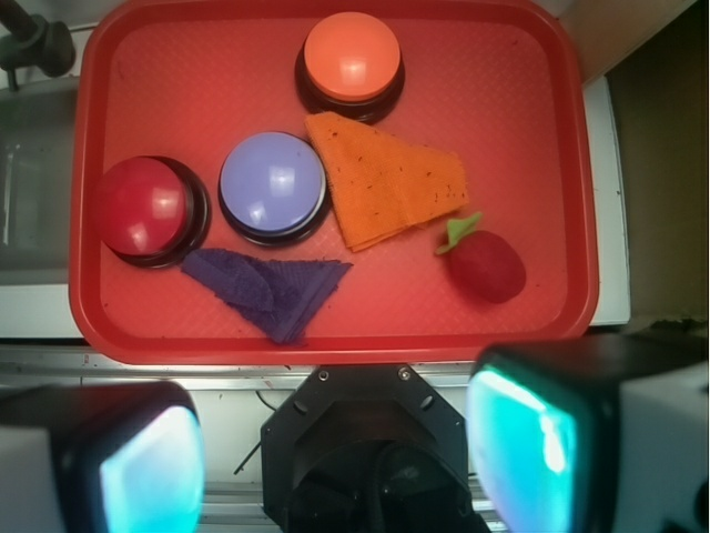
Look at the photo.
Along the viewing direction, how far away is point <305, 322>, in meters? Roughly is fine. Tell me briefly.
The camera is separated from point <305, 322> by 0.28 metres.
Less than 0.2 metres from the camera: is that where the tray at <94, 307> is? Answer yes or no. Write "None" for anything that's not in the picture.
No.
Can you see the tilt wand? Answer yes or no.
No.
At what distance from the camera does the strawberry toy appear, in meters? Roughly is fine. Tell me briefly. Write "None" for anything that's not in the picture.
The range from the camera to the strawberry toy is 0.27 metres.
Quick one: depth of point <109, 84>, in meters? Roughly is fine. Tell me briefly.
The depth of point <109, 84> is 0.30 metres.
